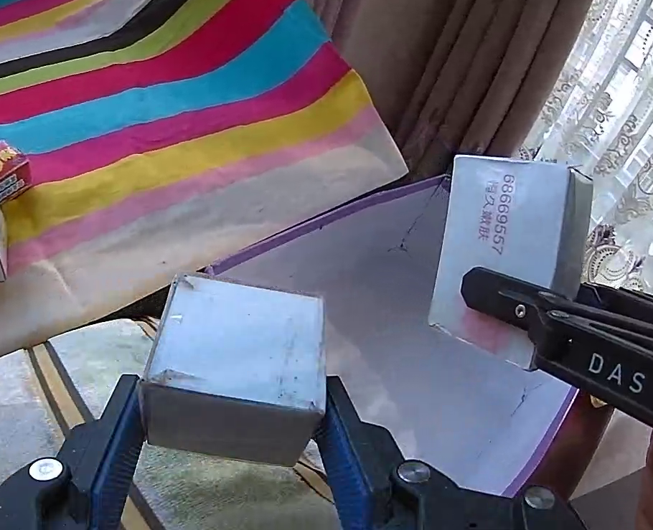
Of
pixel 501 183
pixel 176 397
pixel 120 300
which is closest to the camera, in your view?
pixel 176 397

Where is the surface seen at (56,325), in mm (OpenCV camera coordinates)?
(-151, 35, 216)

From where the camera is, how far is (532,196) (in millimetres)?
174

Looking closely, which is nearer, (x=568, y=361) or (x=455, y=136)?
(x=568, y=361)

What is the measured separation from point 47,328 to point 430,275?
41.2cm

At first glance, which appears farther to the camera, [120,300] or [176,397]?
[120,300]

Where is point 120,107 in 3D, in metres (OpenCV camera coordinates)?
(-0.189, -0.153, 0.369)

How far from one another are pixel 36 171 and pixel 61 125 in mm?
69

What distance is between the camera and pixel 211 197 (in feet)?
1.068

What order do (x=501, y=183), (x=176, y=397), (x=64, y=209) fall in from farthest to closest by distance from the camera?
(x=64, y=209), (x=501, y=183), (x=176, y=397)

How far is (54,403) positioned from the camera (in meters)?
0.139

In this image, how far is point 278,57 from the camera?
46.7 centimetres

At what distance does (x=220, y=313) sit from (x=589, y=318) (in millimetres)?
119

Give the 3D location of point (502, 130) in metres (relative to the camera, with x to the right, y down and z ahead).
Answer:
(0.430, -0.311, 0.960)

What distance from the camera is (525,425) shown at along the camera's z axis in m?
0.365

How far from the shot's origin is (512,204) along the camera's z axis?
0.181 m

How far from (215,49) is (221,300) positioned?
1.481 ft

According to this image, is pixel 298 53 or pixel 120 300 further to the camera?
pixel 298 53

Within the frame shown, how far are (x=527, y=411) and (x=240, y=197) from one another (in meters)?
0.349

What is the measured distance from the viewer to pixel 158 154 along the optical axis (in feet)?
1.116

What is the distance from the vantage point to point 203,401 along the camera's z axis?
0.314ft

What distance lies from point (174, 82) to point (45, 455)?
41.5cm

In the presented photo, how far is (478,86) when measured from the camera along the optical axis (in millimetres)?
916
